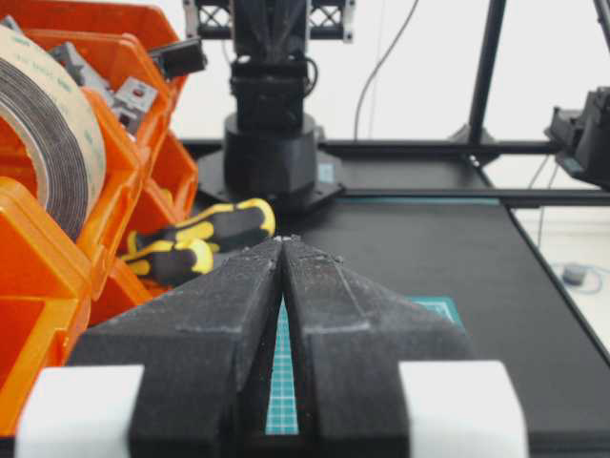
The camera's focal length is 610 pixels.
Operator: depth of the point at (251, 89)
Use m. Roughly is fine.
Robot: about 0.76 m
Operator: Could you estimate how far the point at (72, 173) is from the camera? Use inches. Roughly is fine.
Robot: about 10 in
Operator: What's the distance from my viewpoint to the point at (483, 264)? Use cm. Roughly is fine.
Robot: about 69 cm
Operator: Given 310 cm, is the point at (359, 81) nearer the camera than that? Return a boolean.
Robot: true
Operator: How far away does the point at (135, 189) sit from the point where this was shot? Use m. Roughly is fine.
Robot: about 0.32 m
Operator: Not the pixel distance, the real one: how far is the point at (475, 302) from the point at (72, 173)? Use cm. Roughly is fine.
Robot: about 19 cm
